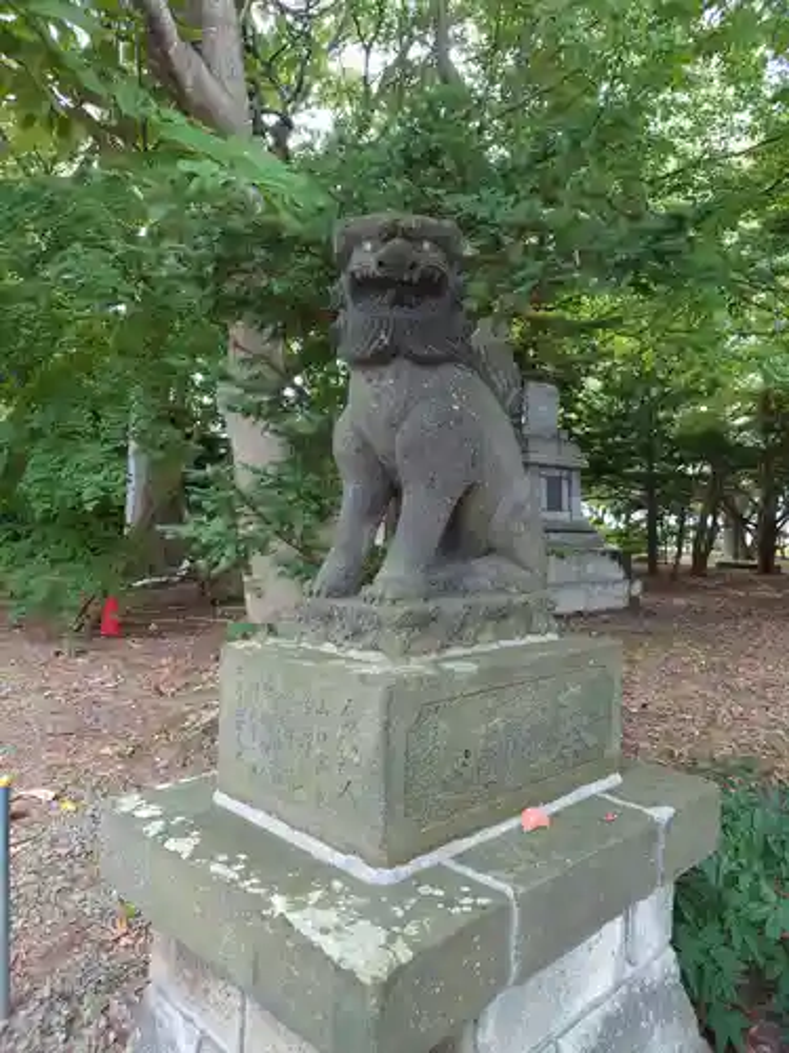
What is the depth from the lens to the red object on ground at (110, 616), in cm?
636.3
